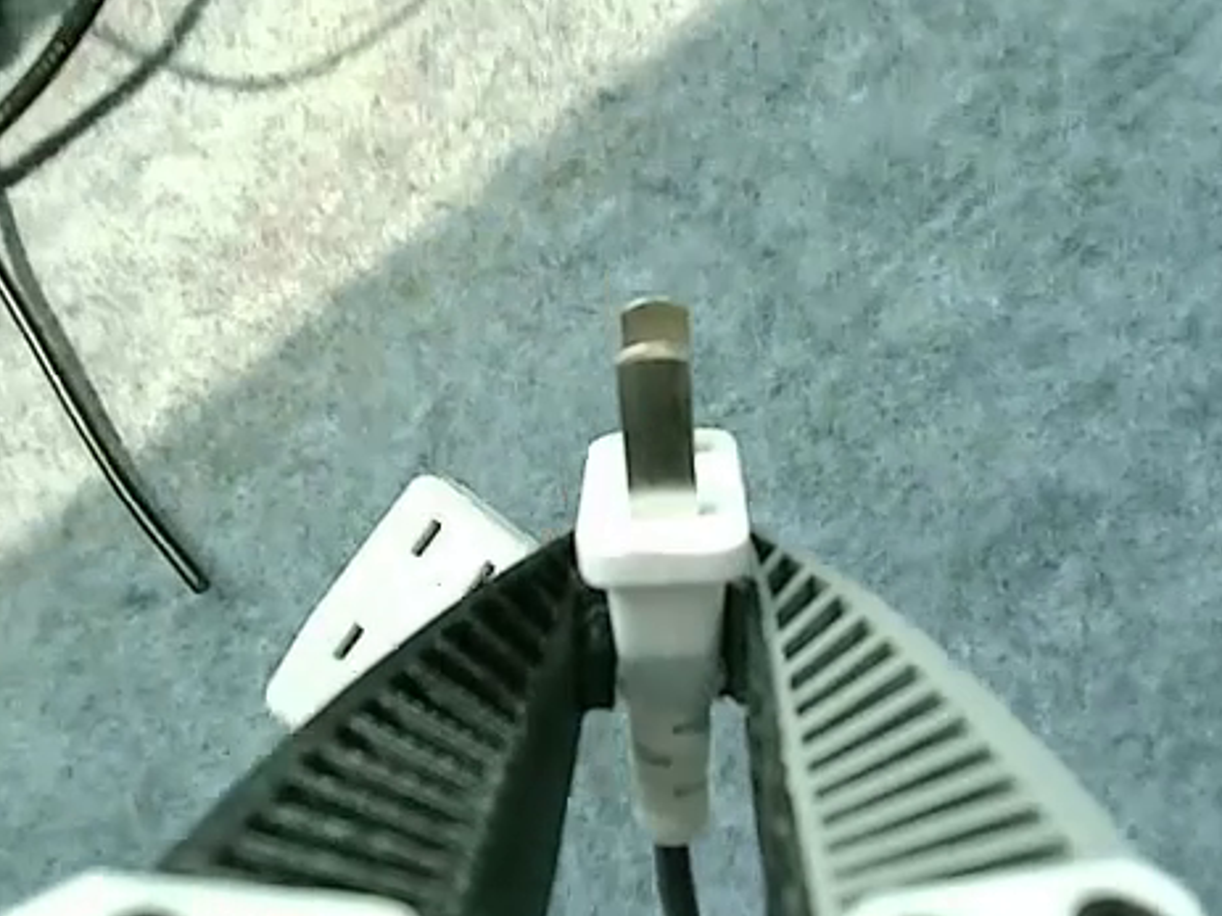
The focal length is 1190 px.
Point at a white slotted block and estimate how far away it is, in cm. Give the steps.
Pixel: (389, 603)
Endpoints: (284, 657), (487, 506)
Apparent span = √((487 - 284)² + (657 - 506)²) = 253 px
Real span ≈ 4.4 cm
Distance = focal length · real span / apparent span = 1190 · 4.4 / 253 = 20.7 cm
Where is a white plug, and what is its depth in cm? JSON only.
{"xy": [650, 526], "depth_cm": 11.6}
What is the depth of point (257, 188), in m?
0.251
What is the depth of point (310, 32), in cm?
25.8
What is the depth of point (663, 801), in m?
0.135
